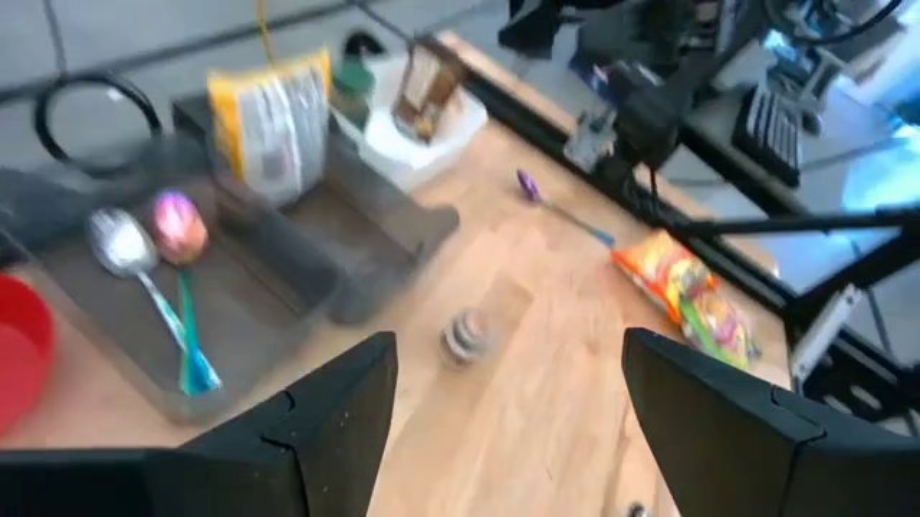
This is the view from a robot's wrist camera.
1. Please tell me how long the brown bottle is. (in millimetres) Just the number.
107
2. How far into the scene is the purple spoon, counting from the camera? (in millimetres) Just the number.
634
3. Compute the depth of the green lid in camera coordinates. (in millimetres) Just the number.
492
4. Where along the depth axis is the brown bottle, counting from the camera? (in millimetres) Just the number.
573
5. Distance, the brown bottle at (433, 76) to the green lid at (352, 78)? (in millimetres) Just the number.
119
